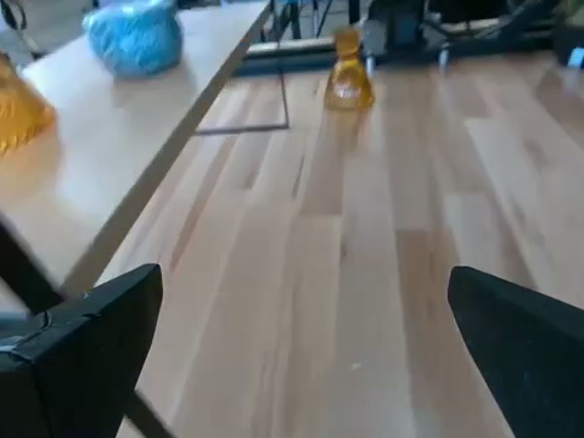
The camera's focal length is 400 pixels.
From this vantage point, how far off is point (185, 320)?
28 centimeters

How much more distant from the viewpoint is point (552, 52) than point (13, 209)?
43 centimeters

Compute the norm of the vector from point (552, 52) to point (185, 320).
63 centimeters

